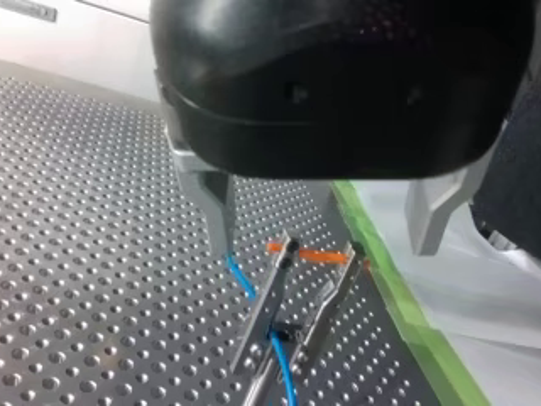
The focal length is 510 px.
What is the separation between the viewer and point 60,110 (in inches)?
25.09

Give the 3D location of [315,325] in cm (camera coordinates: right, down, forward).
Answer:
(1.7, 4.6, 19.1)

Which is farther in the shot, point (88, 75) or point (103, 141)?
point (88, 75)

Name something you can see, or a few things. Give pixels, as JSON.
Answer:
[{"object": "orange band", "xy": [310, 252]}]

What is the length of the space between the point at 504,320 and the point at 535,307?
9.9cm

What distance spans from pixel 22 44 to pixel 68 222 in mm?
840

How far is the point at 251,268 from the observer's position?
46.3 centimetres

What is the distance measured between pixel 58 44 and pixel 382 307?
958 millimetres

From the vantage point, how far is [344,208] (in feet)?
2.163

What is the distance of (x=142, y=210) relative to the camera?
49.1 centimetres

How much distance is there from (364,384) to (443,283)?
0.249m

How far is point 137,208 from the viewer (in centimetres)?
49.4

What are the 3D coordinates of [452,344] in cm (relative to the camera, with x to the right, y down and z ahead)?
(16.6, 12.9, 46.2)

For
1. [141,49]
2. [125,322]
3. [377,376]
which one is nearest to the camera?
[125,322]

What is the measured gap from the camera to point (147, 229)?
46.5 centimetres

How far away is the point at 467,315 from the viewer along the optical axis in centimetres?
52.7

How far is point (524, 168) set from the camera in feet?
2.665

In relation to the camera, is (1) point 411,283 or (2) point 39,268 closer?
(2) point 39,268
